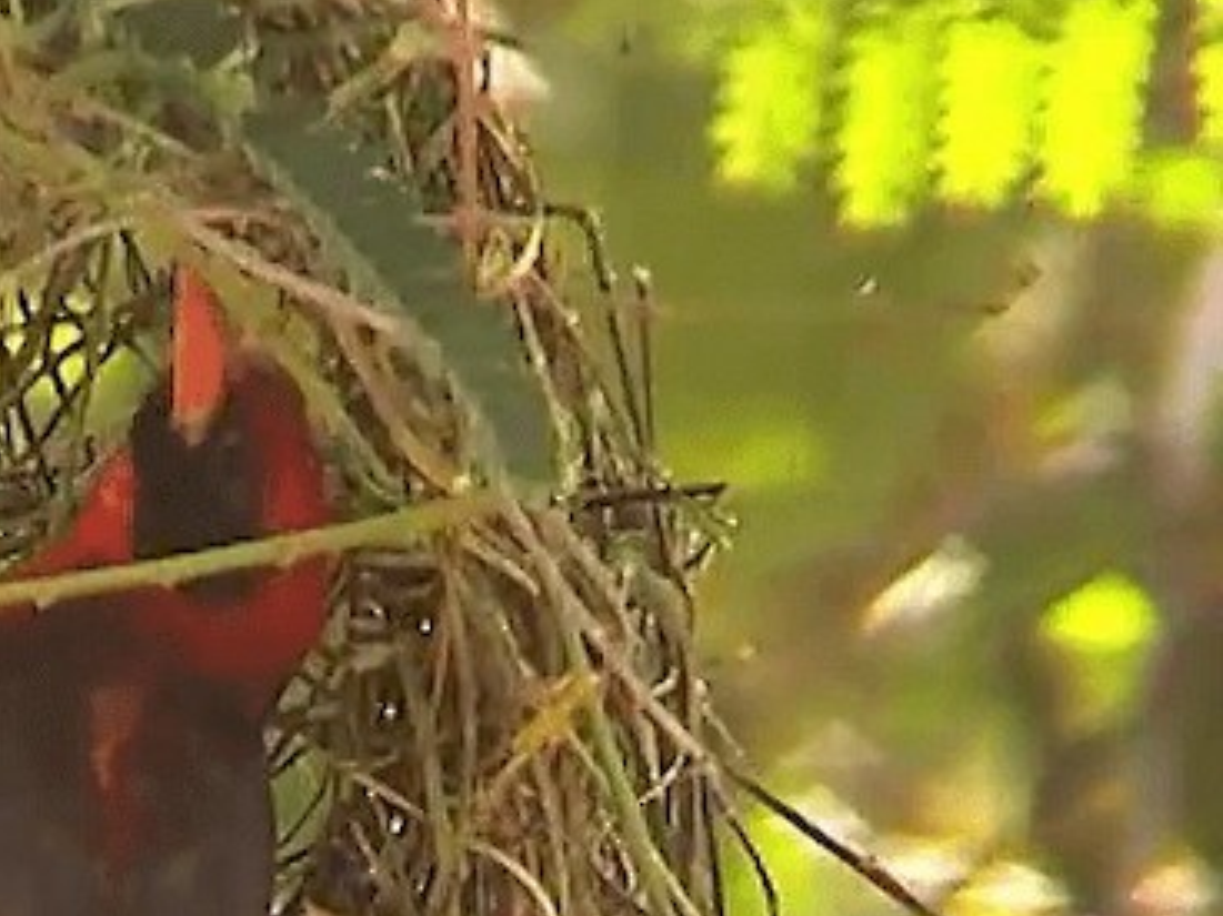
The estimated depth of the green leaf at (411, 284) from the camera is 46.3 cm.
